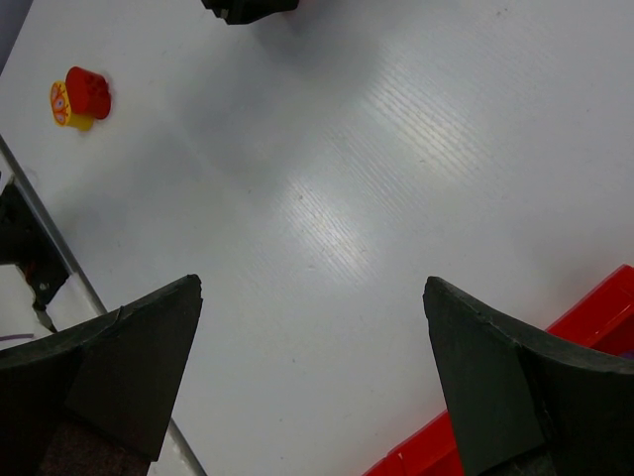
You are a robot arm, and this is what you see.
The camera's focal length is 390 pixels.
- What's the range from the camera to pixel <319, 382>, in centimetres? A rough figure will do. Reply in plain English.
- Measured from the camera, pixel <319, 382> is 39 cm away.
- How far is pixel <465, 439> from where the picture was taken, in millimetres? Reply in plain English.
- Seen from the camera, pixel <465, 439> lies at a depth of 106 mm.
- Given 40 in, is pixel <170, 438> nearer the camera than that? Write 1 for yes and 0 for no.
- 1
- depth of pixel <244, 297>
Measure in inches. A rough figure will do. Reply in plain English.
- The camera sees pixel <244, 297> at a depth of 17 in.
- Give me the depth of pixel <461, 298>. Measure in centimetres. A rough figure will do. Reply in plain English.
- From where the picture was taken, pixel <461, 298> is about 12 cm away.
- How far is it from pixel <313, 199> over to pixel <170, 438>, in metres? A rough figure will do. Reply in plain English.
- In the real scene, pixel <313, 199> and pixel <170, 438> are separated by 0.35 m, point to point.
